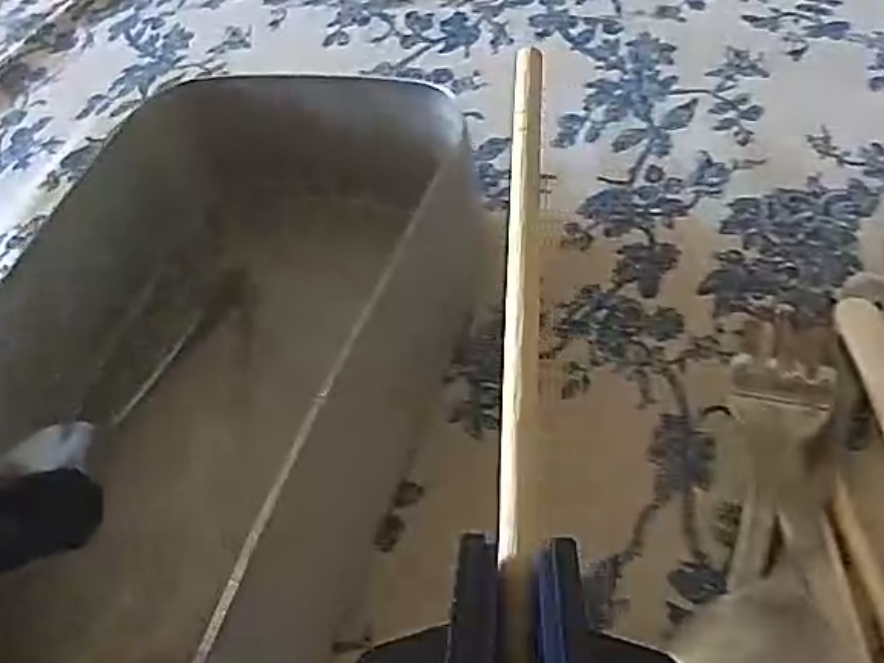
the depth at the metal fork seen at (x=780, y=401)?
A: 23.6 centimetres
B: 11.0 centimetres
A

